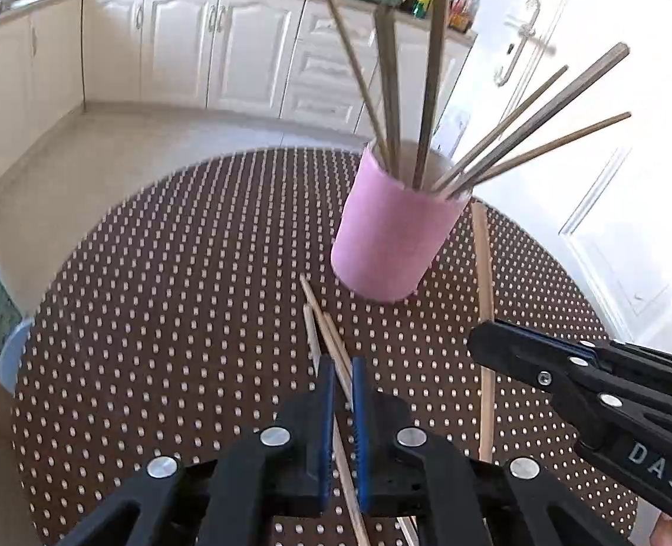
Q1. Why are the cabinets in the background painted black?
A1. They aren't black; the cabinets in the background are white.

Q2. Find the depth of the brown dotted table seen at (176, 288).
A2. 26.0 cm.

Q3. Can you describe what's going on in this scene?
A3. A round table with a dark brown, white-dotted cover stands in a room with white cabinets and a white door. On it is a pink cup holding several thin sticks that look like chopsticks, with more sticks lying loose nearby. Black gripper parts reach in from the bottom and right of the view.

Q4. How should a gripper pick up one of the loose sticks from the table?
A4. Close the jaws across its narrow width near the middle, keeping clear of the other sticks.

